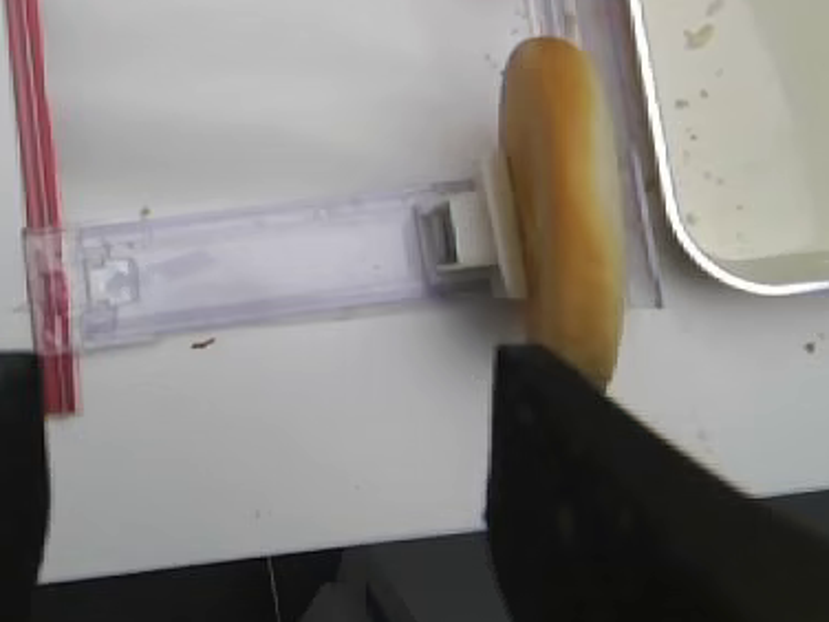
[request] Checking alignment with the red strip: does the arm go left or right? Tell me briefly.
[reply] Left, judging by the image.
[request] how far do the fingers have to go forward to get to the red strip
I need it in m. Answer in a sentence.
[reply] That'd be 0.225 m.
